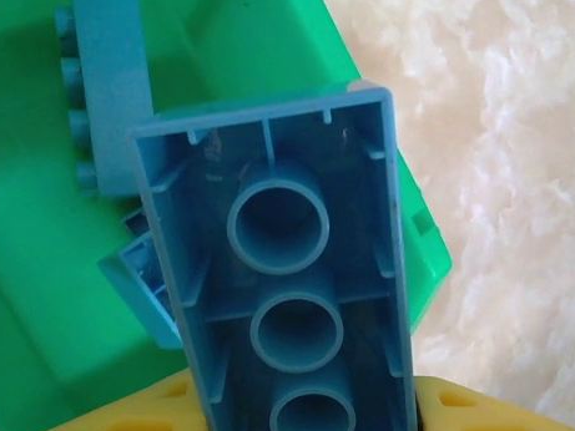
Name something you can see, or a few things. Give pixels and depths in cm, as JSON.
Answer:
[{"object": "green container", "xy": [1, 42], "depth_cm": 16.9}, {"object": "blue lego", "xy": [288, 317], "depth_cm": 7.9}]

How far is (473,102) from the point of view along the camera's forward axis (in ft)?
0.82

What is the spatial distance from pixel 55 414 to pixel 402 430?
13.9cm

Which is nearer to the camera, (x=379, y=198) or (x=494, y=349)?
(x=379, y=198)

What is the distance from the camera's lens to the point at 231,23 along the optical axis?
6.30 inches

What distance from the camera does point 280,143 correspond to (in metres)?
0.07

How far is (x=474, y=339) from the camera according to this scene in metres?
0.24

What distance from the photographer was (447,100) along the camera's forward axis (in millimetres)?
244

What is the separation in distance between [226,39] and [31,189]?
83mm

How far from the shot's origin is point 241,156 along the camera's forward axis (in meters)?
0.07

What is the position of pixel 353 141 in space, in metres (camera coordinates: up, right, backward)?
(0.010, 0.009, -0.069)

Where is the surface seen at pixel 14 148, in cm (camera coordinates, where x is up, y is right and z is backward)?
(2.2, -9.1, -16.9)

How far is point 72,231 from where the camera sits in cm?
17.4

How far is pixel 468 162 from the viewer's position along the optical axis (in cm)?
24.7

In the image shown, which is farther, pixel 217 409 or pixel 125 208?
pixel 125 208

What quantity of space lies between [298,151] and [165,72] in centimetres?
13.5

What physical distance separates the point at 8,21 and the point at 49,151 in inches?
1.69

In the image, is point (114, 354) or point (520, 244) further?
point (520, 244)
